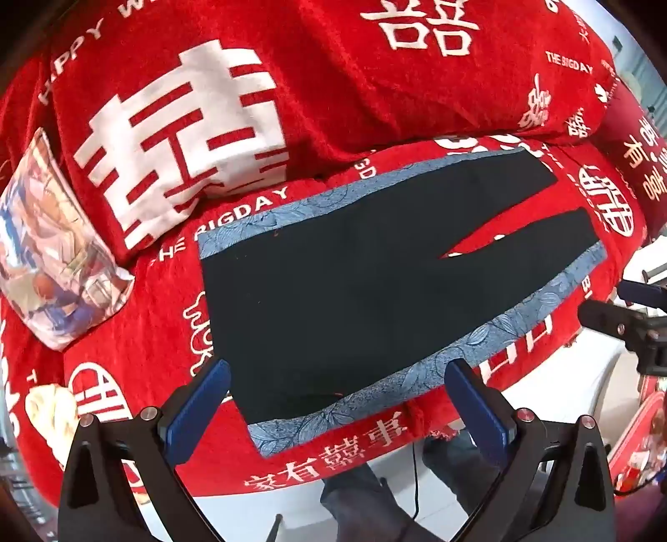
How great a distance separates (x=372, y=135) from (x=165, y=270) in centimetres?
47.1

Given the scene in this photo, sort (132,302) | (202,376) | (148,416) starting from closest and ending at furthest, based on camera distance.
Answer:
1. (148,416)
2. (202,376)
3. (132,302)

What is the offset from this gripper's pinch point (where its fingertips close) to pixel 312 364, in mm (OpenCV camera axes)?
(-29, 71, 195)

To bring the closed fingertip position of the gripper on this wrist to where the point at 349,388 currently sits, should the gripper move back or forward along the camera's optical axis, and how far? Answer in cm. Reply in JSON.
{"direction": "forward", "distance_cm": 18.6}

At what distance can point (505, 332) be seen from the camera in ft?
1.09

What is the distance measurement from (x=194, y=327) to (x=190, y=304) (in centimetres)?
4.2

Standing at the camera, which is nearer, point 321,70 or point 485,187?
point 321,70

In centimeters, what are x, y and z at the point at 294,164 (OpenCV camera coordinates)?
(-7.5, -22.2, 43.9)

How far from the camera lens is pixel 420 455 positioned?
0.69 meters

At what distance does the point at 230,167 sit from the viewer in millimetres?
370

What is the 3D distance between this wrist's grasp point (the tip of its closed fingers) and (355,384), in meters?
0.21

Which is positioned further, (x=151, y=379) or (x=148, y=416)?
(x=151, y=379)

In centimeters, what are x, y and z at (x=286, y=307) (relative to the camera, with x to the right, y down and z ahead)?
(-6.8, 3.4, 35.6)

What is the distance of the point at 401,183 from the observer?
44.6cm

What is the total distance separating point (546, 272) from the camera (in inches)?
14.02

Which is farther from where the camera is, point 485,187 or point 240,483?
point 485,187

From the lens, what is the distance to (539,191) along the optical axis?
1.421ft

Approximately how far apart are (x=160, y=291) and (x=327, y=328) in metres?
0.30

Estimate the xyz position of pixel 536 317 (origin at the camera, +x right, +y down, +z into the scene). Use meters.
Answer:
(0.345, 0.057, 0.338)

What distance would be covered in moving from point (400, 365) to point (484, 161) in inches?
19.09

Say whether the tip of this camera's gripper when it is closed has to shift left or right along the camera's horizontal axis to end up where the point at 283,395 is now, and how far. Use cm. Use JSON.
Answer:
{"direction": "left", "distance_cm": 6.7}

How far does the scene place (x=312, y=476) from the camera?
12.87 inches

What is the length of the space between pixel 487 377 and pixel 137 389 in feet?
1.91

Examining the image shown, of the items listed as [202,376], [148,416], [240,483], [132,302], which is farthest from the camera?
[132,302]

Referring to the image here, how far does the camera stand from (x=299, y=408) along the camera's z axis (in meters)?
0.30

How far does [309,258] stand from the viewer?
0.39 m

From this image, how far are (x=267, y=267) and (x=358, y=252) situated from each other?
0.14 metres
